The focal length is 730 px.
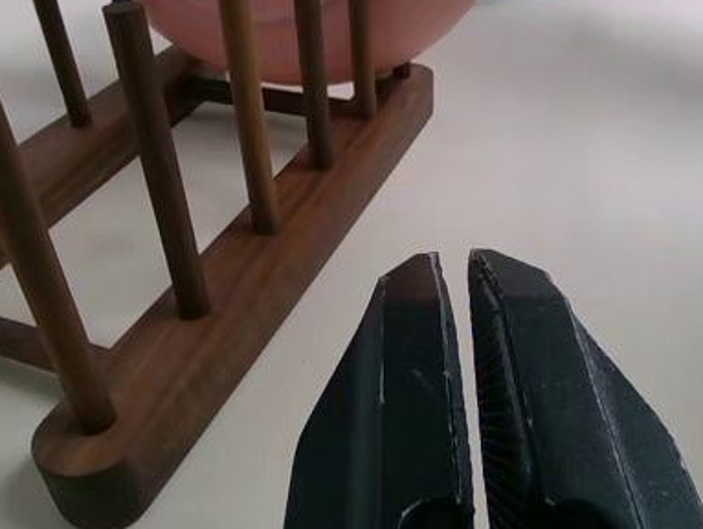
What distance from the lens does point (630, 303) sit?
0.705 feet

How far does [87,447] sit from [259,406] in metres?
0.045

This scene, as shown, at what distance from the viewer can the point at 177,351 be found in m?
0.186

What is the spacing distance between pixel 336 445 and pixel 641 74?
1.039ft

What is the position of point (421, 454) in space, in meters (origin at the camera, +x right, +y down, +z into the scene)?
(0.006, 0.017, 0.065)

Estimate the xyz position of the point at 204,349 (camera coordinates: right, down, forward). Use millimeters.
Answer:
(-37, 21, 187)

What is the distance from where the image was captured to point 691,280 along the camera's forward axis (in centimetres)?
22.1

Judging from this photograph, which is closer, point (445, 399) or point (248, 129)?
point (445, 399)

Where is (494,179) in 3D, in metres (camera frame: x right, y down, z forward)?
(0.054, -0.033, 0.272)

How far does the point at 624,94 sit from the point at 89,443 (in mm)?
264

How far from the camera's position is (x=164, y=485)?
177 millimetres

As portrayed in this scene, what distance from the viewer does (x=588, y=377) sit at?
70mm

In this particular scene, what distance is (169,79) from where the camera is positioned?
314 millimetres

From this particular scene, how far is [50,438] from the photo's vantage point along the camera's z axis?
16.8 centimetres

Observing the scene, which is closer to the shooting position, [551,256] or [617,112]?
[551,256]

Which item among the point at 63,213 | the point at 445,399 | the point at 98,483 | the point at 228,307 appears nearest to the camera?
the point at 445,399

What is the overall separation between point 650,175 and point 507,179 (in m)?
0.054

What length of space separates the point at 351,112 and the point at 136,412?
0.150 meters

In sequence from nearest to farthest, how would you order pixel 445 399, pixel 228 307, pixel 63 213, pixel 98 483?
pixel 445 399 < pixel 98 483 < pixel 228 307 < pixel 63 213

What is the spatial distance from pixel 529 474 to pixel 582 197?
21.2 centimetres

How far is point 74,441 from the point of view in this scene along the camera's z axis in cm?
16.7

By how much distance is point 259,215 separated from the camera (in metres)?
0.219

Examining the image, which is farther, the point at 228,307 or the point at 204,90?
the point at 204,90
